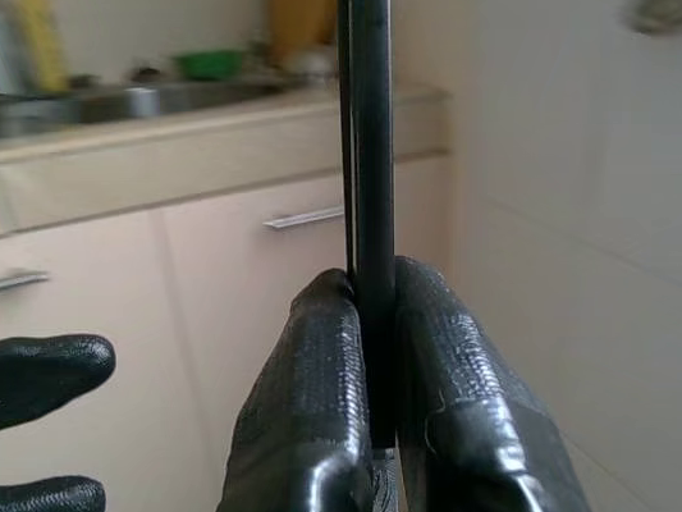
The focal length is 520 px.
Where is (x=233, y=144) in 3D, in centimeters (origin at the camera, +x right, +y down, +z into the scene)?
(-12.9, -13.4, 61.4)

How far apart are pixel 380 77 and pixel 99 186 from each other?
0.555 metres

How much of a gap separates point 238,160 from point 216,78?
1.283ft

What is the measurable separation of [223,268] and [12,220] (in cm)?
24.3

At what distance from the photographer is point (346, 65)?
0.269ft

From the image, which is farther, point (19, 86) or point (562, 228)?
point (19, 86)

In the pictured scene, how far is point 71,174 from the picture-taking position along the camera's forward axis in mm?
543

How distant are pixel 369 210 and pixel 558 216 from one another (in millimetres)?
510

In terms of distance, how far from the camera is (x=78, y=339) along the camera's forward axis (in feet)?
0.575

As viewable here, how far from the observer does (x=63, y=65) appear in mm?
917

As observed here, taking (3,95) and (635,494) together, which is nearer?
(635,494)

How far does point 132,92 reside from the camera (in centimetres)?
84.7

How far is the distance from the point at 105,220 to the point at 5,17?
0.562 meters

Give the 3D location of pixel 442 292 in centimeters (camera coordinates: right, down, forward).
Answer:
(1.6, 0.6, 8.3)

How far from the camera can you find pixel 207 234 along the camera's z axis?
2.113ft

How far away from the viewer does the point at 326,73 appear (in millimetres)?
822

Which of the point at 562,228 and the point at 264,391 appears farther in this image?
the point at 562,228

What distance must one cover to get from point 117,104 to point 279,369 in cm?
90.4

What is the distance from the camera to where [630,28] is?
411 millimetres

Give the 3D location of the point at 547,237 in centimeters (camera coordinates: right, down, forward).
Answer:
(22.1, -2.0, 56.2)

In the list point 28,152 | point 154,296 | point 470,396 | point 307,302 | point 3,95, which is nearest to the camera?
point 470,396

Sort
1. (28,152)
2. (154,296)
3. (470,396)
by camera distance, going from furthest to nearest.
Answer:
(154,296), (28,152), (470,396)

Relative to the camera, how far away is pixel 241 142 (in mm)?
618
